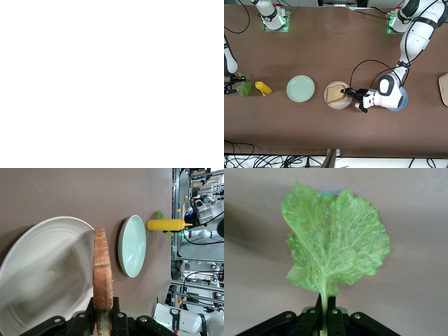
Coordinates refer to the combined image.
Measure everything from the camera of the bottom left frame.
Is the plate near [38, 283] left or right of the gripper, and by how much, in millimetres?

left by 94 mm

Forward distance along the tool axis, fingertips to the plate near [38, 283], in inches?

1.0 in

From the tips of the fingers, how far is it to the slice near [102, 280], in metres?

0.055 m

